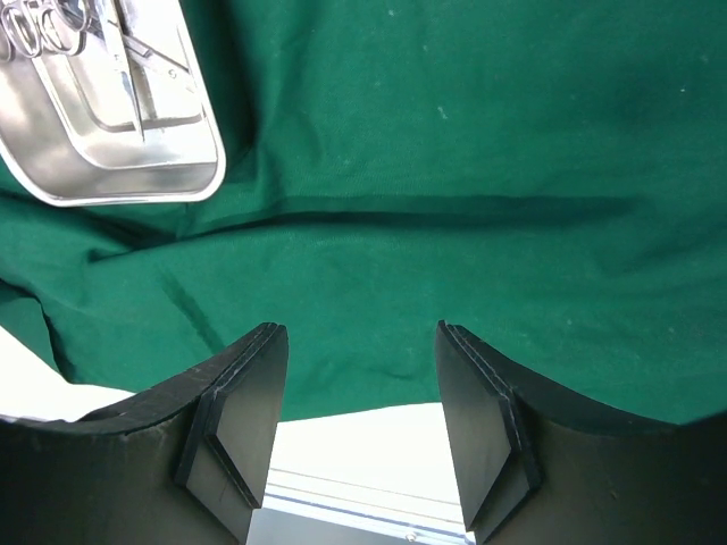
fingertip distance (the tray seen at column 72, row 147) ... 26.4 cm
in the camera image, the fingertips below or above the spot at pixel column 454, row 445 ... above
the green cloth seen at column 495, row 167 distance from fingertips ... 12.8 cm
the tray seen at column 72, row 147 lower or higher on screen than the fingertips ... higher
